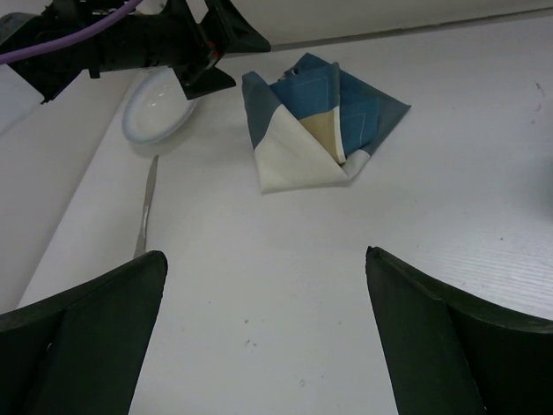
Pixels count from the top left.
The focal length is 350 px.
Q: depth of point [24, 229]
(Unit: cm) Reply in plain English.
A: Estimated at 71.0 cm.
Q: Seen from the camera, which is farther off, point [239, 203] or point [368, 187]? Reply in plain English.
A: The farther one is point [239, 203].
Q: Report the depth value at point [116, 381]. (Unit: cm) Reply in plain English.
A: Maybe 10.3 cm.
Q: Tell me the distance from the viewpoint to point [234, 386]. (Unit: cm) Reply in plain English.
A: It's roughly 43.9 cm from the lens.
